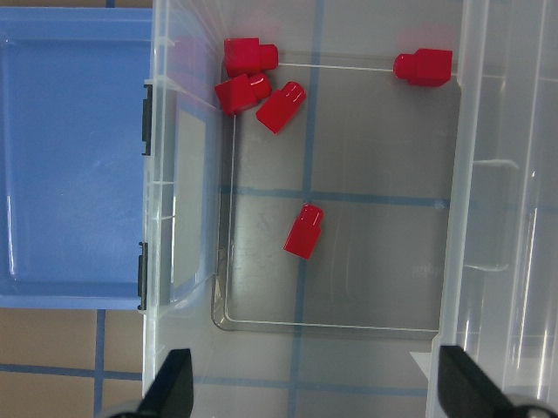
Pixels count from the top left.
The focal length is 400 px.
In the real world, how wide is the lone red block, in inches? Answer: 1.3 in
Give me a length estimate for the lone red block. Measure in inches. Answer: 2.4 in
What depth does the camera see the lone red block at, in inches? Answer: 17.6 in
